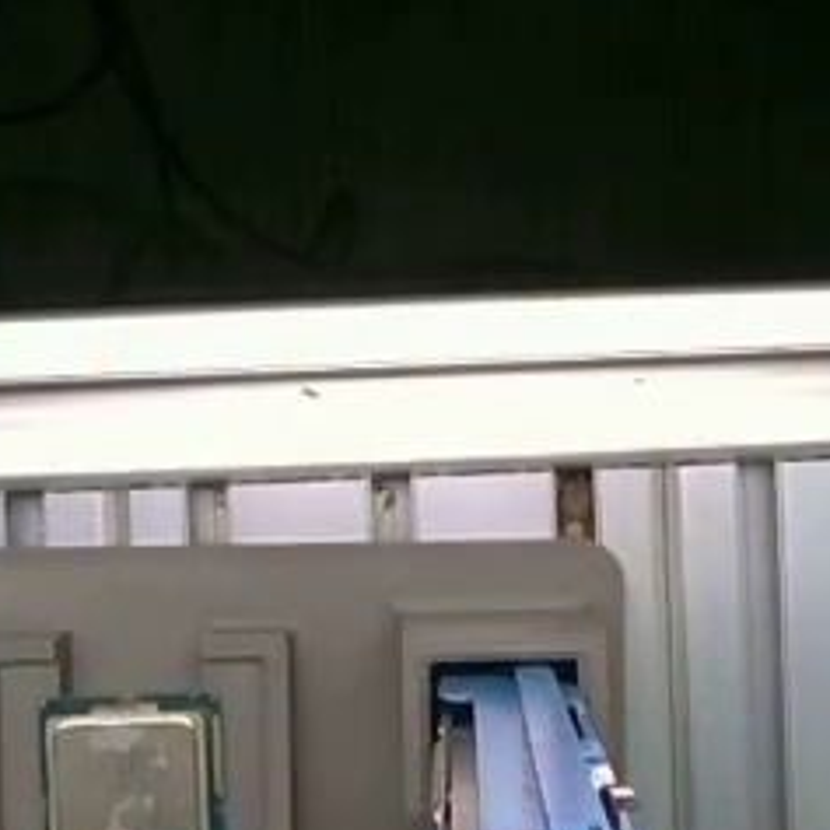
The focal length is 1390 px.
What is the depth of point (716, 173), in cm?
113.8
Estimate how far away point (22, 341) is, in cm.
30.0
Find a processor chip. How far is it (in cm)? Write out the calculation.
Location: (134, 803)
Edges: (47, 788), (219, 781)
Span in the image = √((219 - 47)² + (788 - 781)²) = 172 px
Physical span ≈ 3.5 cm
Depth = focal length × physical span / span in the image = 1390 × 3.5 / 172 = 28.3 cm
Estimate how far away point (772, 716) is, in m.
0.307
